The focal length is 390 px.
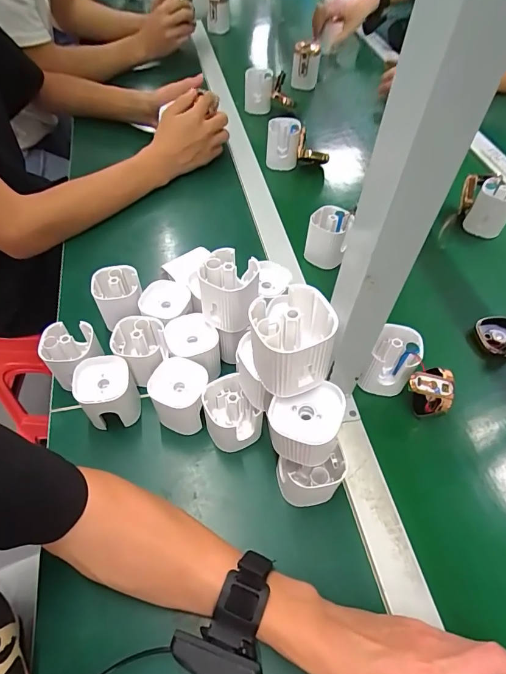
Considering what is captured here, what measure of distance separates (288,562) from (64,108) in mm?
1049

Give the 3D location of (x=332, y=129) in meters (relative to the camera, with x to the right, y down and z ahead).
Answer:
(0.254, -0.663, 1.379)

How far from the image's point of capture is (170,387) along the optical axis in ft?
1.295

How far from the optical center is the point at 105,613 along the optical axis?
0.309 metres

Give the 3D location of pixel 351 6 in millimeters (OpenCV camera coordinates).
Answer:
(222, -753, 1012)

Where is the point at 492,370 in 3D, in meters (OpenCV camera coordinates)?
(0.292, 0.044, 0.497)

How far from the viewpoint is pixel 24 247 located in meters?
0.583

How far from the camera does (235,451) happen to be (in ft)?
1.322

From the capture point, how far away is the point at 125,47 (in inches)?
40.30

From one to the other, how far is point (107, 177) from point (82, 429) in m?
0.407

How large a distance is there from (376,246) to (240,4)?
178.4 cm

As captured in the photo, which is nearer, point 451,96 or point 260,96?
point 451,96

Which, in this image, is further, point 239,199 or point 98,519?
point 239,199

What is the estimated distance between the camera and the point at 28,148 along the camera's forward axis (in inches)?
45.01

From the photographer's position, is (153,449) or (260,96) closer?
(153,449)

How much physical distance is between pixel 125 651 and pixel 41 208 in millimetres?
566

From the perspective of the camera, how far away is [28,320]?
2.595 ft

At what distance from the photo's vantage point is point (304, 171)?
746 millimetres

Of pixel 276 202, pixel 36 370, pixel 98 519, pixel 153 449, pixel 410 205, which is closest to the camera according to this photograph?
pixel 410 205

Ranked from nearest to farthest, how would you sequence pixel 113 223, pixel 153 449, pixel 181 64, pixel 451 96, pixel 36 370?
pixel 451 96 → pixel 153 449 → pixel 113 223 → pixel 36 370 → pixel 181 64

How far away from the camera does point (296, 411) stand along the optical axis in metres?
0.311

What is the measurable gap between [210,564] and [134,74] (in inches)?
47.46

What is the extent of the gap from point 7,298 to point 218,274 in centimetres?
55.7
